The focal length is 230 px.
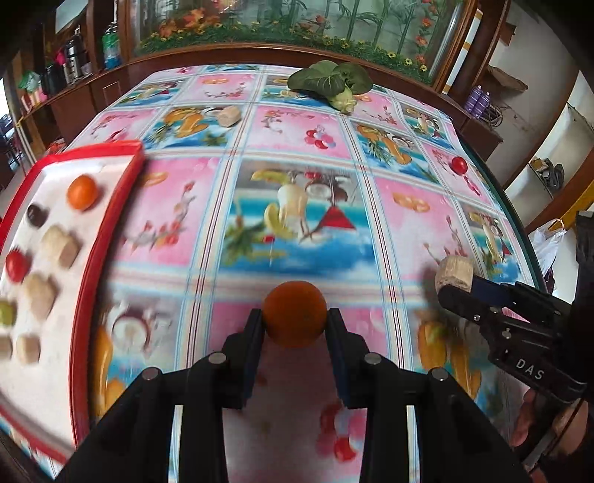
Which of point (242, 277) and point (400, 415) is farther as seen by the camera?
point (242, 277)

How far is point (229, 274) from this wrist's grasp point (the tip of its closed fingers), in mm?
54

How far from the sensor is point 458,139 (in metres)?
0.40

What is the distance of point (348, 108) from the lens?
0.975 feet

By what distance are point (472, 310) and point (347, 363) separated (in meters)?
0.11

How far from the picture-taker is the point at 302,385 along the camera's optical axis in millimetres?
123

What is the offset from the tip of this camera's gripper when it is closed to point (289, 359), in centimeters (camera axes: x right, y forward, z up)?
(-0.2, 0.0, -2.9)

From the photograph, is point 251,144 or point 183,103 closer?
point 251,144

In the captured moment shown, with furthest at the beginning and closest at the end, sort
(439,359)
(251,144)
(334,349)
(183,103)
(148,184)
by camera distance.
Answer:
1. (183,103)
2. (251,144)
3. (148,184)
4. (439,359)
5. (334,349)

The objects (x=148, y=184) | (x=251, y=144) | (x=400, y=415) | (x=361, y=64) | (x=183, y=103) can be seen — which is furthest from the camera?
(x=361, y=64)

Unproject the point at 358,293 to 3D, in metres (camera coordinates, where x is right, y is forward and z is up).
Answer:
(0.047, 0.161, -0.027)

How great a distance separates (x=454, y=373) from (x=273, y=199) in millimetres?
217

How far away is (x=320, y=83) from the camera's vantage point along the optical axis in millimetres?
290

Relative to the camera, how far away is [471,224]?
0.23 m

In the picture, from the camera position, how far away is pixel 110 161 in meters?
0.18

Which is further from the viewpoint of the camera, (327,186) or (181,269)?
(327,186)

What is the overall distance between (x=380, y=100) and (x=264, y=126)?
293 mm

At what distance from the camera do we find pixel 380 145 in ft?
0.91

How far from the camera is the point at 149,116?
0.808 ft

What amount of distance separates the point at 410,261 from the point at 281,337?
0.14 m

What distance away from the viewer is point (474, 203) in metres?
0.26

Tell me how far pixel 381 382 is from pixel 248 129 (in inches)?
11.02

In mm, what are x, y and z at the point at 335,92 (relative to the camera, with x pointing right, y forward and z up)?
(65, 289, 257)

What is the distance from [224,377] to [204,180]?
177mm

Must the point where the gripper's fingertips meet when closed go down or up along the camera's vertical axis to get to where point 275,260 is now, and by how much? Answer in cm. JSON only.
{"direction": "up", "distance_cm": 3.2}

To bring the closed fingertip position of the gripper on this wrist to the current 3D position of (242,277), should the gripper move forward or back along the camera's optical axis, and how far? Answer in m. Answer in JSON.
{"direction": "forward", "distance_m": 0.022}

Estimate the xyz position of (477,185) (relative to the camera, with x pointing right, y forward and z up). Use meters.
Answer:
(0.334, 0.301, 0.127)
